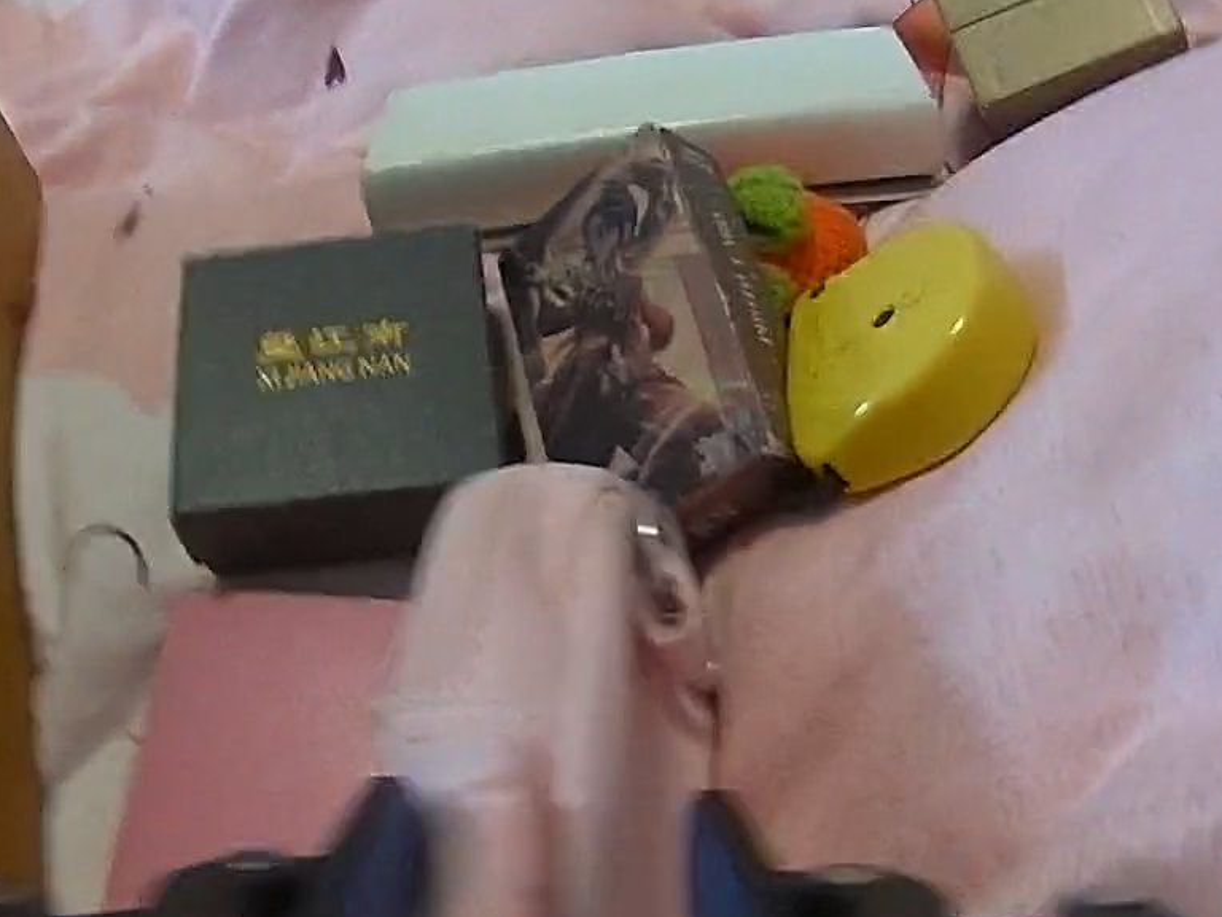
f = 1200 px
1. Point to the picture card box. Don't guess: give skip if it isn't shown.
column 656, row 330
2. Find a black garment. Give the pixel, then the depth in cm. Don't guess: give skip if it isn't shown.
skip
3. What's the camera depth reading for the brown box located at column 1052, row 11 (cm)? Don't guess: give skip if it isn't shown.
26 centimeters
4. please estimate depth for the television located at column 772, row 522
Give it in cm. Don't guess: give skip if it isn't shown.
skip
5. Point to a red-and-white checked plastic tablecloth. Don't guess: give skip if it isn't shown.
skip
